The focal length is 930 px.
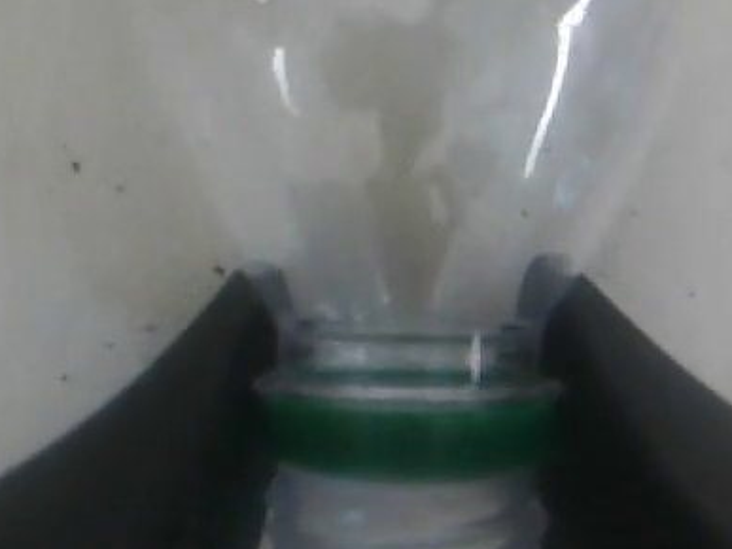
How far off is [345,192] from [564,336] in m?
0.040

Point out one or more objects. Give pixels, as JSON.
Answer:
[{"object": "green ring", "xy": [403, 430]}]

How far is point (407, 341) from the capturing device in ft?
0.356

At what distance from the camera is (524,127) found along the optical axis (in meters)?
0.131

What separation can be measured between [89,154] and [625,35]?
78mm

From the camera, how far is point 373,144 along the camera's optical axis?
5.12 inches

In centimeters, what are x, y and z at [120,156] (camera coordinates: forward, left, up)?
(13.0, 3.4, 1.7)

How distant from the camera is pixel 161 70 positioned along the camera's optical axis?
0.130 meters

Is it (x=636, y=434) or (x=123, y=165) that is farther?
(x=123, y=165)

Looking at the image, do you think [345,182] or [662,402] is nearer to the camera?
[662,402]

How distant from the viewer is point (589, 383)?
0.313 ft

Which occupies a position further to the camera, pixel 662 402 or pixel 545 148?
pixel 545 148

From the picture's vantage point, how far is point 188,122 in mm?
131

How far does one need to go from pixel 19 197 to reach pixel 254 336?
0.141ft

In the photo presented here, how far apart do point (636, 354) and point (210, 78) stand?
0.229 feet

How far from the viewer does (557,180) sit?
132 millimetres

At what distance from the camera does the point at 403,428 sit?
9.8cm

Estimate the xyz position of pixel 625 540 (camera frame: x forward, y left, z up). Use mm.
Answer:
(85, -23, -23)
